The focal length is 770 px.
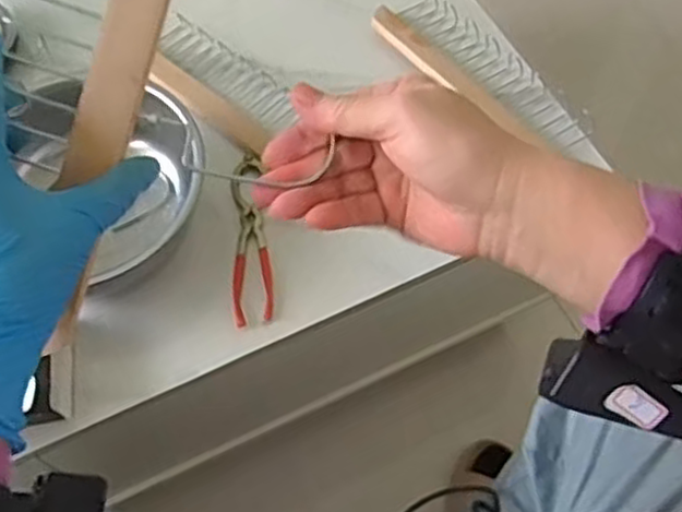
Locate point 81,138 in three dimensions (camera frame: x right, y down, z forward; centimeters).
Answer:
(-12.9, -5.9, 37.6)

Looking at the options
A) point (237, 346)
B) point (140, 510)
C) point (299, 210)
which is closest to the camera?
point (299, 210)

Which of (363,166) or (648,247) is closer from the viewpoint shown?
(648,247)

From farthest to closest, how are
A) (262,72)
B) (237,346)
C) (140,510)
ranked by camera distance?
(140,510), (262,72), (237,346)

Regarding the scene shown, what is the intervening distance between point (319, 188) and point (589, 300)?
0.136 meters

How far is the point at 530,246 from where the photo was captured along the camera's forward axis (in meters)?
0.349

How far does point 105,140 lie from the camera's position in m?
0.377

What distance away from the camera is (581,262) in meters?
0.340

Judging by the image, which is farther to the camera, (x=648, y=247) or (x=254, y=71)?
(x=254, y=71)

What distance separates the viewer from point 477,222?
352 millimetres

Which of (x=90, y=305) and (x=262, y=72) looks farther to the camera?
(x=262, y=72)

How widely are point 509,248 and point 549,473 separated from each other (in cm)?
39.5

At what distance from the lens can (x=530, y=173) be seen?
337 mm

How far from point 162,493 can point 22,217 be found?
25.91 inches

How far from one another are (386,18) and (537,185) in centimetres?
53.7

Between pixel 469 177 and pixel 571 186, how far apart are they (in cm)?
4.3

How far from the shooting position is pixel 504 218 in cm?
34.6

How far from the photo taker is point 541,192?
0.335 meters

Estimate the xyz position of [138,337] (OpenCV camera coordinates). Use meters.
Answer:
(-0.186, 0.074, 0.699)

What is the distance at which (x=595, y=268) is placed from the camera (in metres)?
0.339

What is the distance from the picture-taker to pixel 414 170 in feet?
1.145

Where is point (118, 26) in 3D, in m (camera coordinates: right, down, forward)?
(-0.109, -0.112, 0.368)

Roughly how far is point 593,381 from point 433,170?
116 millimetres
